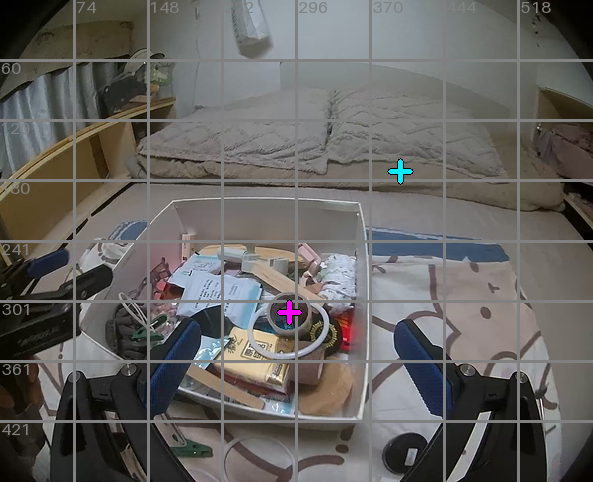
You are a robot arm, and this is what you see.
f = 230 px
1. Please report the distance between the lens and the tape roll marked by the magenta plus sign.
Roughly 23.5 cm.
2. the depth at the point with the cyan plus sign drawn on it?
Roughly 59.7 cm.
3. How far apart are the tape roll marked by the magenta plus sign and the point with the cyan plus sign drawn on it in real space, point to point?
Roughly 56.6 cm.
